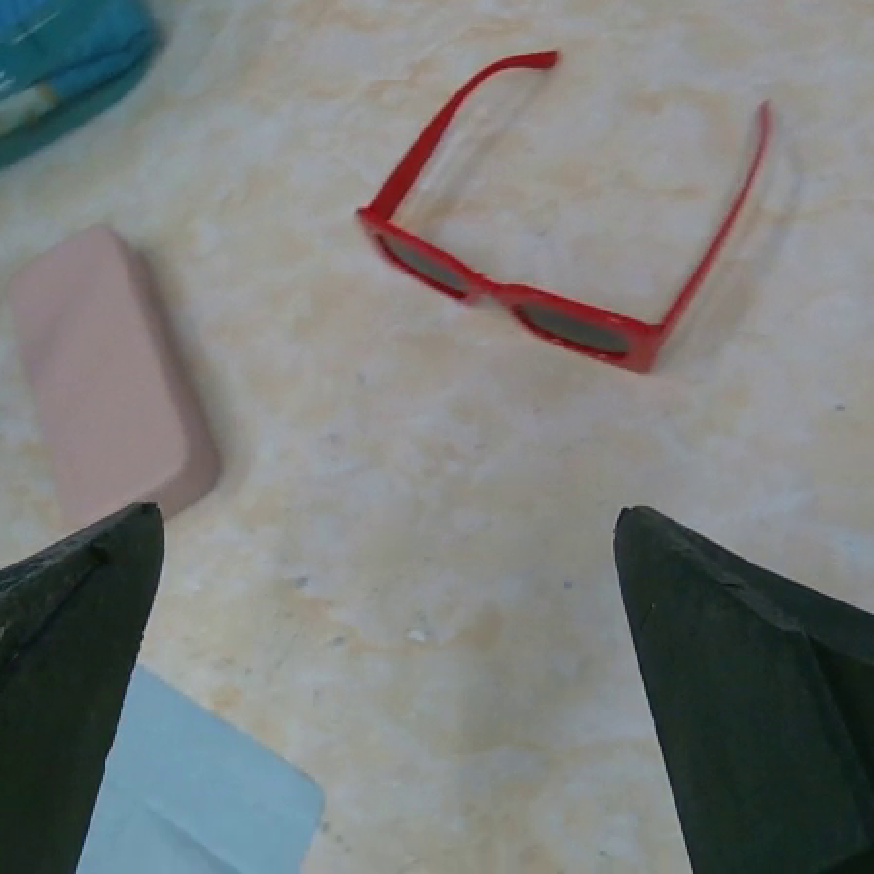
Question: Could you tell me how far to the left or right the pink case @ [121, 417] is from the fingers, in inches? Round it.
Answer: Roughly 5 in to the left for the pink case @ [121, 417].

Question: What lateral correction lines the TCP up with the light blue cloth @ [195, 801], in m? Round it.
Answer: Approximately 0.08 m to the left.

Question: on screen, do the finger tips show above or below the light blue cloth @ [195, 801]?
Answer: In the photo, the finger tips are above the light blue cloth @ [195, 801].

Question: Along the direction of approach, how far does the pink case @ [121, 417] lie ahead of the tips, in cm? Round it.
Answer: Roughly 14 cm.

